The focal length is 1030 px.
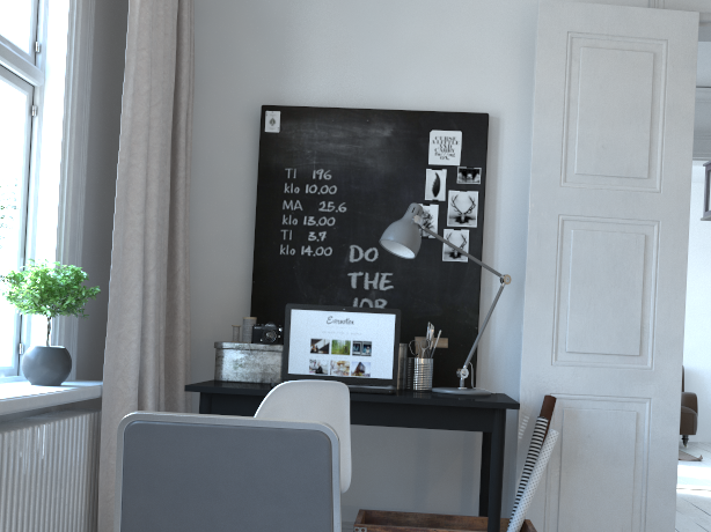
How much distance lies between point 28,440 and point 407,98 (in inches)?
86.6

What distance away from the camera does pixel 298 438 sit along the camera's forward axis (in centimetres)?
190

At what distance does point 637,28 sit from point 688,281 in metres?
7.44

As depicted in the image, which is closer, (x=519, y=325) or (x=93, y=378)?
(x=93, y=378)

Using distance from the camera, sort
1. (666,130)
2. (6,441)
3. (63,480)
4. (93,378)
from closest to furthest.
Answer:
(6,441) → (63,480) → (93,378) → (666,130)

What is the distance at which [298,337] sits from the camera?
3.94m

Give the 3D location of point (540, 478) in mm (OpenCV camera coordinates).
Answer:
(692, 796, 3810)

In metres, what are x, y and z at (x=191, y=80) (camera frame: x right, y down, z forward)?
(-0.68, -0.76, 4.28)

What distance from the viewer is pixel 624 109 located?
419 cm

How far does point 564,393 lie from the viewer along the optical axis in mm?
4087

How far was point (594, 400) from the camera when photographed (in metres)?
4.10

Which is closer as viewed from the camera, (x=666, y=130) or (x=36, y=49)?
(x=36, y=49)

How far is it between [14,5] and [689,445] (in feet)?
29.1

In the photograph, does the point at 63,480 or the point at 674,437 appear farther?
the point at 674,437

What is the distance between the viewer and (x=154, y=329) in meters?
3.65

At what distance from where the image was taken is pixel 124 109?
3.49 m

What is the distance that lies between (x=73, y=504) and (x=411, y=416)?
117 centimetres

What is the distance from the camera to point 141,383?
3.64 metres

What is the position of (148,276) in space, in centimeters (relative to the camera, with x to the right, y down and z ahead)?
(-73, 4, 365)

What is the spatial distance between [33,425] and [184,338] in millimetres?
1098

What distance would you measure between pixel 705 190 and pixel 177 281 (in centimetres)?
320

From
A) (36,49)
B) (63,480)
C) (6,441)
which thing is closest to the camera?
(6,441)

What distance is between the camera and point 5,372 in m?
3.35
